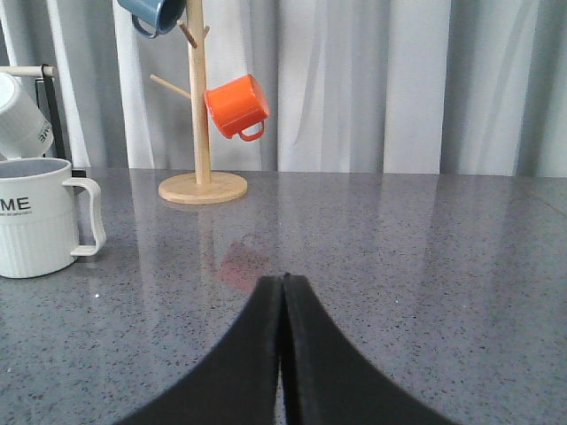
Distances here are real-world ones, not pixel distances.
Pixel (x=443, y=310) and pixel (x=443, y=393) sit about 3.8 inches from each other.
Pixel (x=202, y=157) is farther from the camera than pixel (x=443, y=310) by 11.1 inches.
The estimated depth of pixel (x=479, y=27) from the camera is 26.8 inches.
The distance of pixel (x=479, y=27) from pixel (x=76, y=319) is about 26.8 inches.
